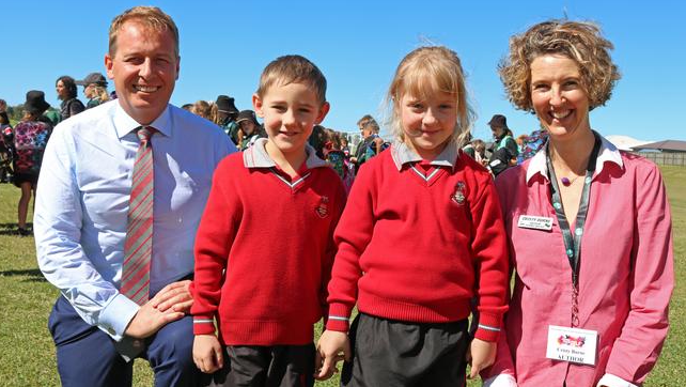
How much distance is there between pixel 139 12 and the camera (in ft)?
8.40

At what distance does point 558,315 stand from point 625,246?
0.32m

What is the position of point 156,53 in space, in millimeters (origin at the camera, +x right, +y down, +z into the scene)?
(-725, -542, 2545)

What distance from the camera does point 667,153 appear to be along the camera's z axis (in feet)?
234

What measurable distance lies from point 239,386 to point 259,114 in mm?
1013

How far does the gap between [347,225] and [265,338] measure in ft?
1.64

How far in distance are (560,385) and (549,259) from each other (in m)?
0.42

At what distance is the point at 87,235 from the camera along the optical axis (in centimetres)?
259

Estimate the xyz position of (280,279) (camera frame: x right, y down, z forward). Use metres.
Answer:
(-0.23, 0.31, 2.36)

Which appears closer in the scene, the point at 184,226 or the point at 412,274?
the point at 412,274

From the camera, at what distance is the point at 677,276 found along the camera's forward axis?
28.4 ft

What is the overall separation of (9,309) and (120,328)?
13.3 feet

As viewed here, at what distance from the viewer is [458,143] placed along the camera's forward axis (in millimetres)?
2412

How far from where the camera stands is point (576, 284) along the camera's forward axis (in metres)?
2.20

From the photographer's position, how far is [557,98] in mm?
2258

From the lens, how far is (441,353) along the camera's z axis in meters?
2.24

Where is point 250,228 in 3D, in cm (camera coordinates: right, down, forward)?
(-33, 13, 237)

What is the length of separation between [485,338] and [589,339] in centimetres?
34

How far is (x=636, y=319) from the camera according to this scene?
2.14m
